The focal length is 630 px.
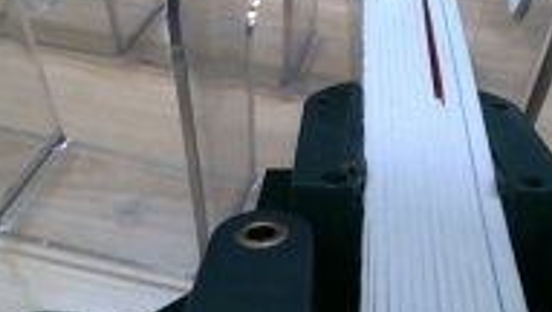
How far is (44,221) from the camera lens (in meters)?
0.24

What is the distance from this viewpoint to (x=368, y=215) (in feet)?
0.25

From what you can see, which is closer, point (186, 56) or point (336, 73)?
point (186, 56)

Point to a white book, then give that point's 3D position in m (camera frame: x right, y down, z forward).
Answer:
(434,148), at (0.022, -0.001, 0.085)

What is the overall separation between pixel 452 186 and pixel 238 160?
0.439 feet

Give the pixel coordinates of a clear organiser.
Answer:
[33, 33]

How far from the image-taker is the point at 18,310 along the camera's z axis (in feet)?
0.71

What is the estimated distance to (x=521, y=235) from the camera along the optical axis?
76mm

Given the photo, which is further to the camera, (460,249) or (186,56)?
(186,56)

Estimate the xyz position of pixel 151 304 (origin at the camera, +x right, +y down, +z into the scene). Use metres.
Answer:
(-0.040, 0.049, 0.216)

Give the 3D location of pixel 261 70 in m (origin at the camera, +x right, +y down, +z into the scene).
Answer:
(-0.005, -0.039, 0.287)

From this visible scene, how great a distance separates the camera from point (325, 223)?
8.0 centimetres

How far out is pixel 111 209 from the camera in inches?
9.50

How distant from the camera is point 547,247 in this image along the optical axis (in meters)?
0.08

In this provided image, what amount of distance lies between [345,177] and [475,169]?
0.057ft

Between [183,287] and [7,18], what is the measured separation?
0.10 metres

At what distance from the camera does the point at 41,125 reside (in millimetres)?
243

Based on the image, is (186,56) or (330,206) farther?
(186,56)
